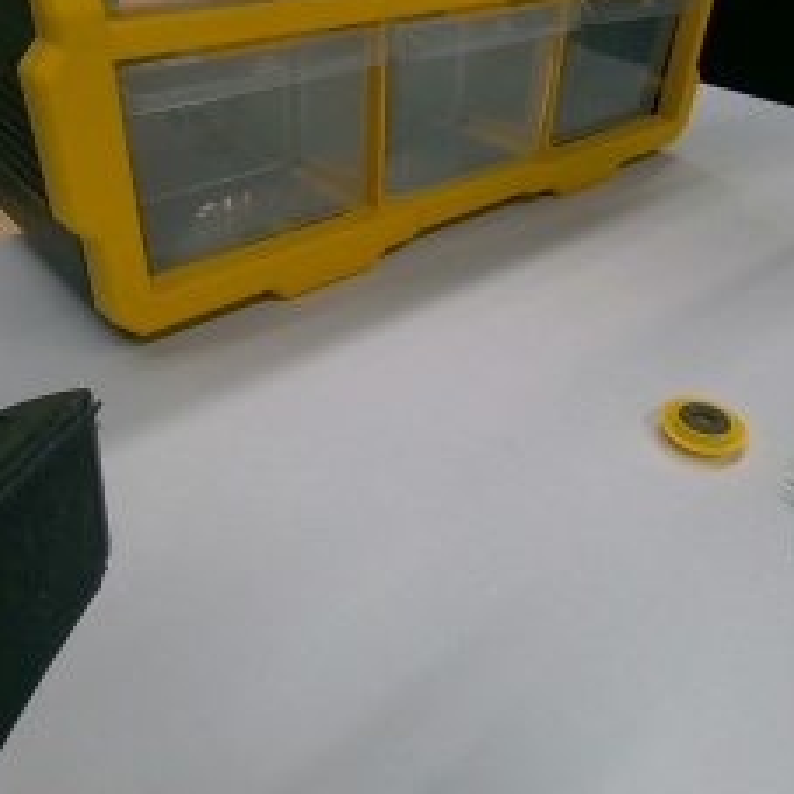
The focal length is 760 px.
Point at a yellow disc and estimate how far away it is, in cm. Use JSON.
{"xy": [701, 424], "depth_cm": 26.5}
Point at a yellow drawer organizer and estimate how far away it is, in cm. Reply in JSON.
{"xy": [243, 113], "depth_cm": 29.4}
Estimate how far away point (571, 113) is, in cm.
43.1
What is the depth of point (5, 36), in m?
0.27
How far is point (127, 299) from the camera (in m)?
0.28
